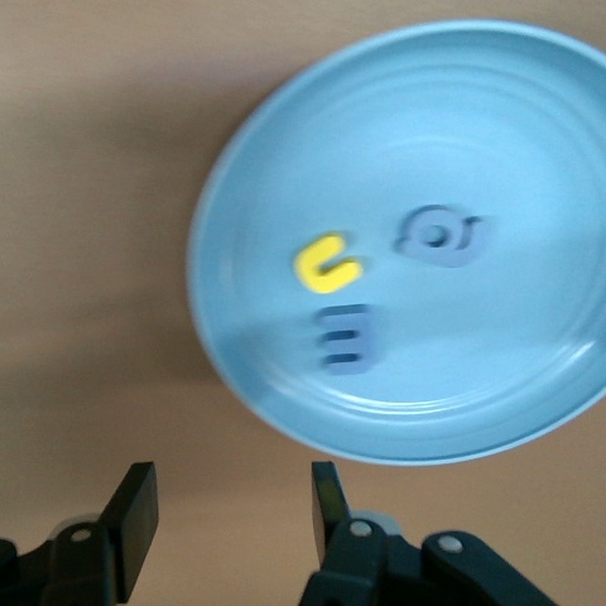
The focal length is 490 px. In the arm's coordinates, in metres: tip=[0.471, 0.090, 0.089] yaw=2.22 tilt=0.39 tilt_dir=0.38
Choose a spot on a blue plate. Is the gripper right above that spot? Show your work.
Blue plate: at (429, 239)
Going straight down, the gripper lands at: (259, 347)
Gap right in the picture ≈ 0.075 m
Gap up in the picture ≈ 0.055 m
Picture right, in the arm's axes = (cos(yaw), sin(yaw)) = (cos(2.22), sin(2.22)) = (-0.605, 0.797)
Picture up, in the arm's axes = (-sin(yaw), cos(yaw)) = (-0.797, -0.605)
Move = gap right × picture right + gap up × picture up = 0.075 × (-0.605, 0.797) + 0.055 × (-0.797, -0.605) = (-0.089, 0.027) m
Goal = tip + move = (0.471, 0.090) + (-0.089, 0.027) = (0.382, 0.117) m
Length of the move = √((-0.089)² + 0.027²) = 0.093 m
Lined up (within 0.02 m)? 0.093 ≥ 0.02, so no
